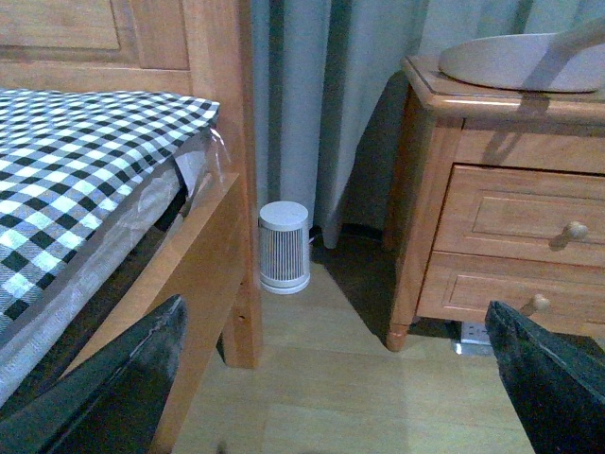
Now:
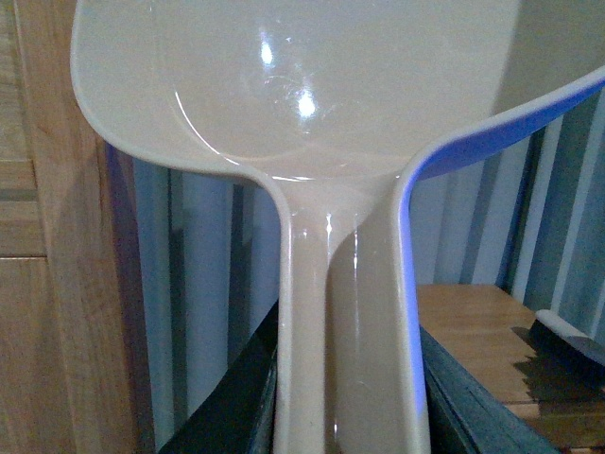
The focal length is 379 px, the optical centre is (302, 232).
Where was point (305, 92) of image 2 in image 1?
out of view
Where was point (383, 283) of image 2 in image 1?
out of view
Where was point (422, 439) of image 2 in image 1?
moved
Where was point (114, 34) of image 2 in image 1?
out of view
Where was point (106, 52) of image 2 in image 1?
out of view
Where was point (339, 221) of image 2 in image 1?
out of view
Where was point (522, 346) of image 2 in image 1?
out of view
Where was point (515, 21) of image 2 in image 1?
out of view
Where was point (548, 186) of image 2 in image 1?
out of view
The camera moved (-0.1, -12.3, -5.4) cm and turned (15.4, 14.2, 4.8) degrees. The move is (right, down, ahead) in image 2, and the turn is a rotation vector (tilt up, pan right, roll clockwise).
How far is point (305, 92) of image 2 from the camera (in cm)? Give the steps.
Match in image 1: out of view, so can't triangulate
Depth: about 18.6 cm
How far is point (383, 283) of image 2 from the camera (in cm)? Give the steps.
Match in image 1: out of view, so can't triangulate
Depth: about 7.7 cm
